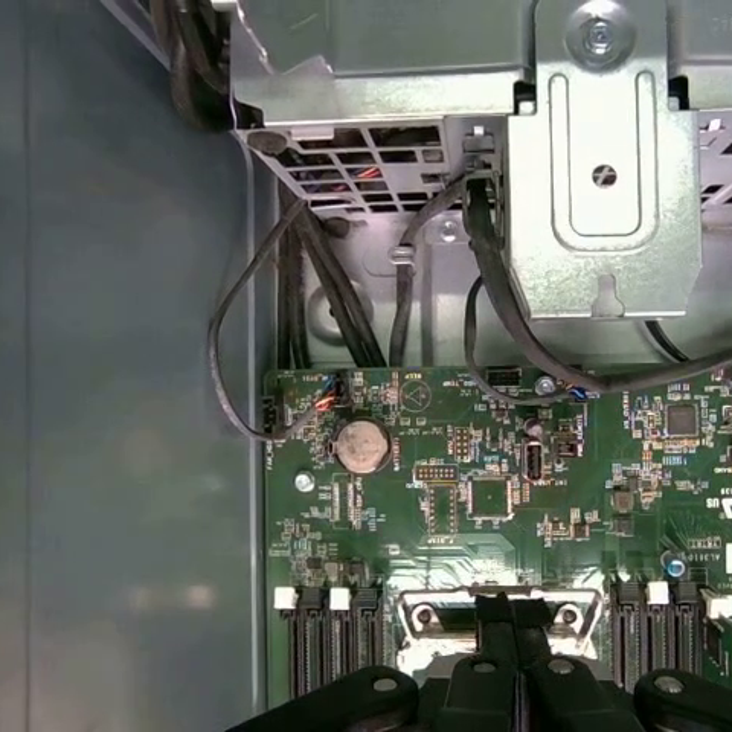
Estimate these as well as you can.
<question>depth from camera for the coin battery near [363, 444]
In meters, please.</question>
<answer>The camera is 0.229 m from the coin battery near [363, 444].</answer>
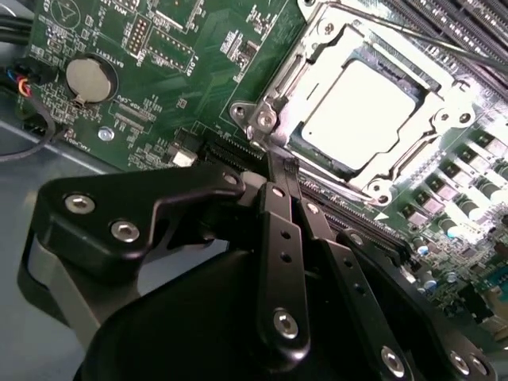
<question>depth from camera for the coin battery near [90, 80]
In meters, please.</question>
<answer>The camera is 0.141 m from the coin battery near [90, 80].</answer>
